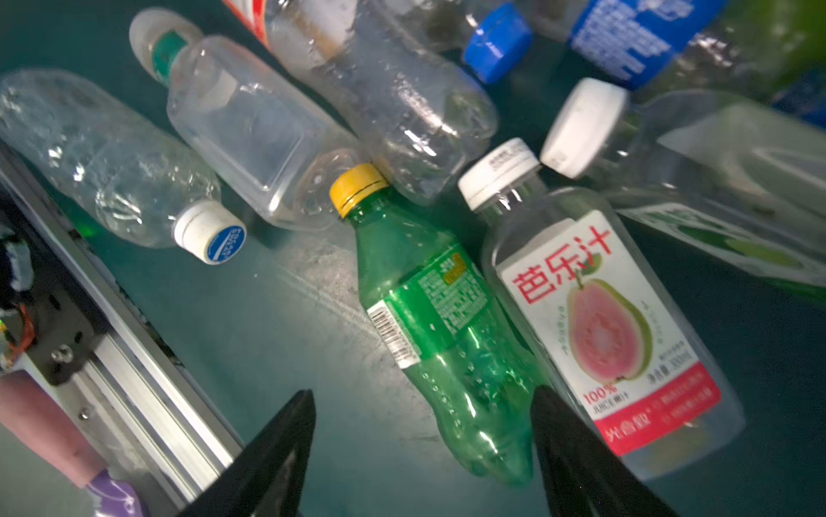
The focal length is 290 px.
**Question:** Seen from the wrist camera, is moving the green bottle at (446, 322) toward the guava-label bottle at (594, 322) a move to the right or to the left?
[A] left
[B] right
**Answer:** B

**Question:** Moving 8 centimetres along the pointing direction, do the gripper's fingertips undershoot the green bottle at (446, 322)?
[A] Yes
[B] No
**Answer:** B

